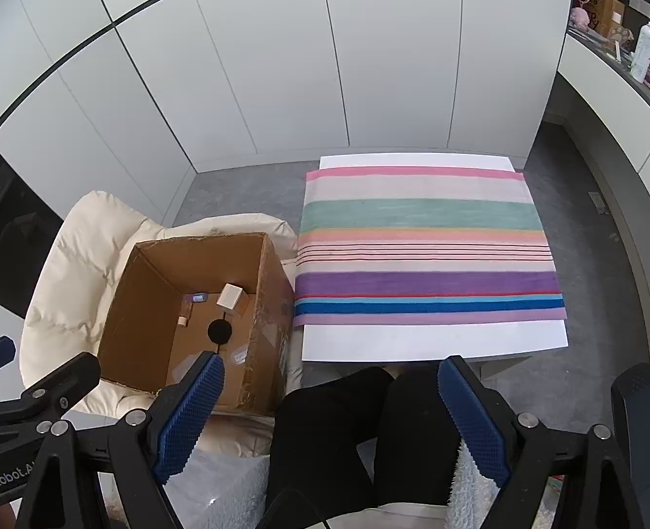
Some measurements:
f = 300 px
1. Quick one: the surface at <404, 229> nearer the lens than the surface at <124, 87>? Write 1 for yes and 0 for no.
1
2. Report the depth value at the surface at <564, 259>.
98.3 cm
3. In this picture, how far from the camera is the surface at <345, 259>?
62.3 cm
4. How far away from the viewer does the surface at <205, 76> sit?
104.6 cm
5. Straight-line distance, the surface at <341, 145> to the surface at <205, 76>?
72.4 cm
